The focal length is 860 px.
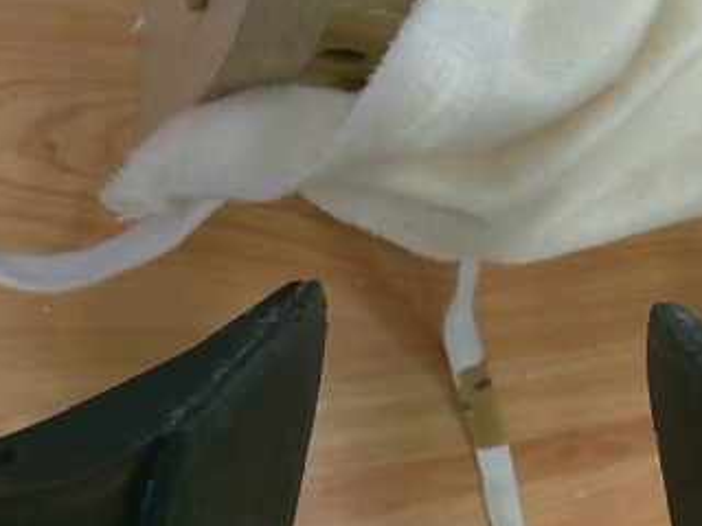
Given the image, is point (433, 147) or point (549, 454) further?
point (549, 454)

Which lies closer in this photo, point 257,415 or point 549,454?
point 257,415

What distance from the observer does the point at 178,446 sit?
0.285ft

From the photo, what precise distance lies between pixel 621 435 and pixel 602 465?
0.01 metres

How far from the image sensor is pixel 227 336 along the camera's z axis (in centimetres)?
12.2

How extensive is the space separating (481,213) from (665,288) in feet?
0.57

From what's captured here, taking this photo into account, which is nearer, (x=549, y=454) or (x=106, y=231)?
(x=106, y=231)

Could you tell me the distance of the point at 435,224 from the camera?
0.573 ft

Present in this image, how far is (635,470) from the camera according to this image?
29.7 centimetres

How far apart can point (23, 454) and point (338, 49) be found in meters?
0.10

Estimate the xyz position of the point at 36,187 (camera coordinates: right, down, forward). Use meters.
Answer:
(-0.083, -0.021, 0.244)

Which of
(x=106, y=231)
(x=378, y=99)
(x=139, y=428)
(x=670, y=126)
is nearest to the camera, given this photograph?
(x=139, y=428)

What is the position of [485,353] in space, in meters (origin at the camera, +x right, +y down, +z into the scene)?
(0.045, 0.030, 0.283)

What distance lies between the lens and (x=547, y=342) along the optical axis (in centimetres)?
29.1

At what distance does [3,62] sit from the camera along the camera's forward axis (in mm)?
245

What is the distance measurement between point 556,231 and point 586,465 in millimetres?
148

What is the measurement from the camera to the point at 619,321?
30.3 centimetres

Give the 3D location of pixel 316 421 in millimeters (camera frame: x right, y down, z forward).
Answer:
(-9, 47, 261)

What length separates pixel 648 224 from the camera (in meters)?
0.17

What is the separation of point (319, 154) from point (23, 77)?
0.13 m

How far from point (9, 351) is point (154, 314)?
0.04m

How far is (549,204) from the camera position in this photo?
0.542 feet

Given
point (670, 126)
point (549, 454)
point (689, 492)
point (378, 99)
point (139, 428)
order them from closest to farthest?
point (139, 428)
point (689, 492)
point (378, 99)
point (670, 126)
point (549, 454)
